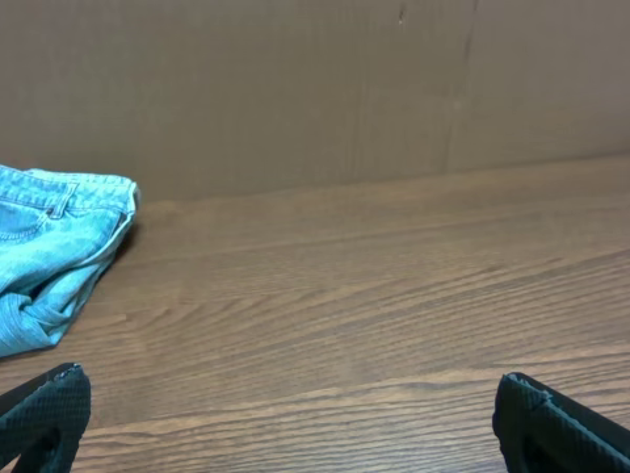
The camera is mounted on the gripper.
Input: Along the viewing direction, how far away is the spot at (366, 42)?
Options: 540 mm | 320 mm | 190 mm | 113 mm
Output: 540 mm
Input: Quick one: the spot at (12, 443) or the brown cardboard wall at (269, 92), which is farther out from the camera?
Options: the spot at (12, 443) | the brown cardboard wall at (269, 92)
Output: the brown cardboard wall at (269, 92)
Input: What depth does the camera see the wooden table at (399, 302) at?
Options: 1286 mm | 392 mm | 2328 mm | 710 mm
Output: 392 mm
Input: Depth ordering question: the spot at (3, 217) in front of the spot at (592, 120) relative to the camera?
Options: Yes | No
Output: Yes
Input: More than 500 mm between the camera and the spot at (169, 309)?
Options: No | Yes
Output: No
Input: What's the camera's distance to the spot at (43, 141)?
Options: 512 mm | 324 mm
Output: 512 mm
